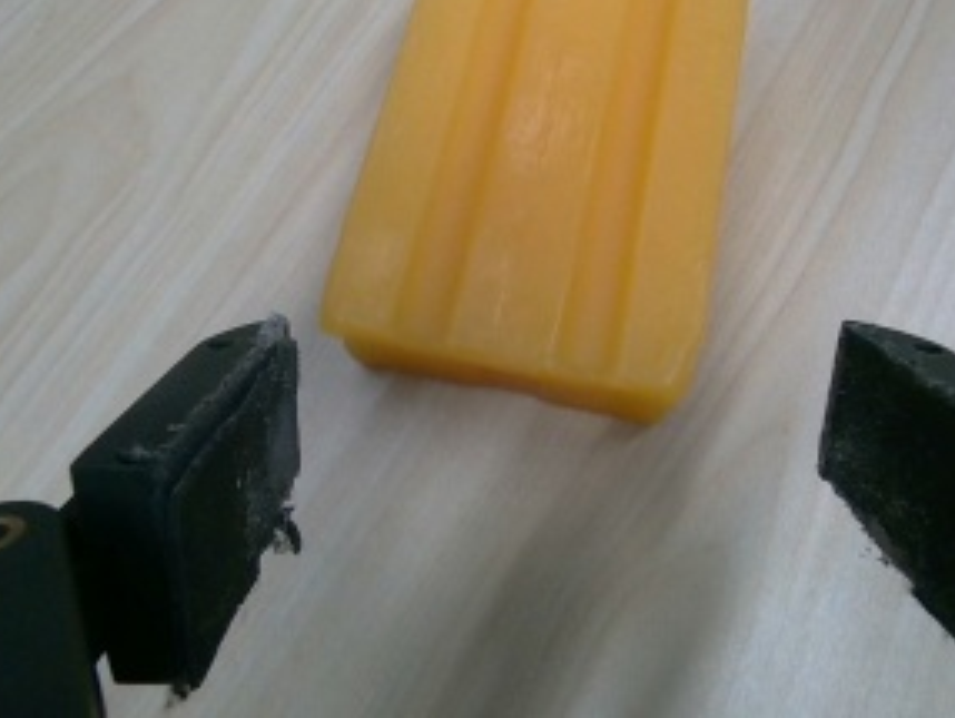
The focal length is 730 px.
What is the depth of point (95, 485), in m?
0.064
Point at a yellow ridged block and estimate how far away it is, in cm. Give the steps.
Position in the image: (525, 265)
Edge pixels: (381, 112), (724, 184)
Span in the image = sqrt((724 - 381)^2 + (184 - 112)^2) = 350 px
Actual span: about 6.9 cm
Depth = focal length * actual span / span in the image = 730 * 6.9 / 350 = 14.4 cm
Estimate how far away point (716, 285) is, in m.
0.164
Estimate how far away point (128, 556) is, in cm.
6.5
